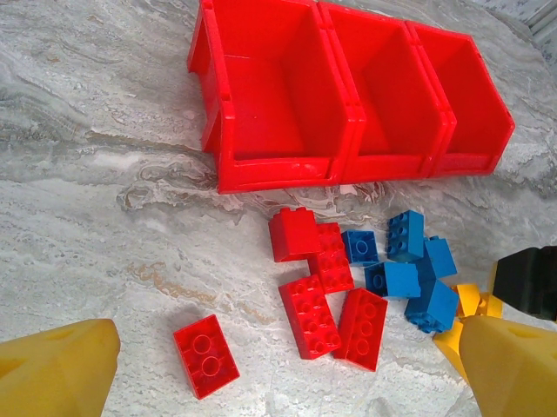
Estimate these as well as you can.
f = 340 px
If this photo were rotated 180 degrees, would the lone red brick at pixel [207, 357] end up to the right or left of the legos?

right

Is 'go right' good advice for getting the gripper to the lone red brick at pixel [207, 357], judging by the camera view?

no

